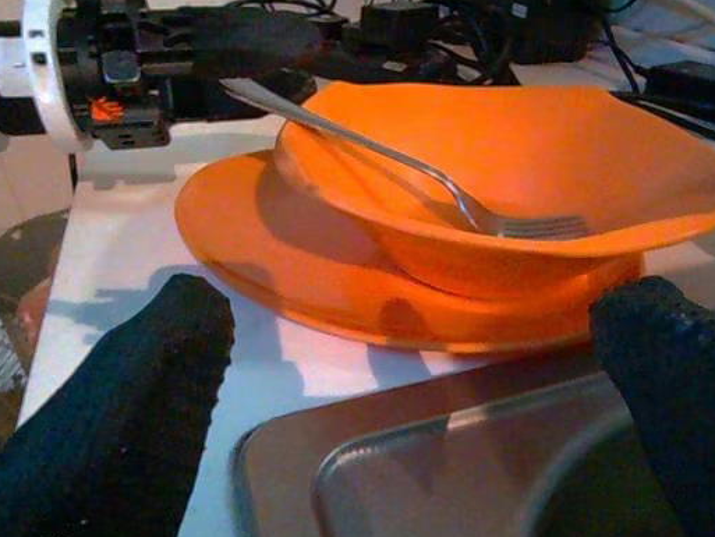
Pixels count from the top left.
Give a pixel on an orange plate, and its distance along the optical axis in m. (290, 271), 0.251 m
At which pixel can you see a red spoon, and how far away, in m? not in frame
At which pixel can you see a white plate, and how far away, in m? not found
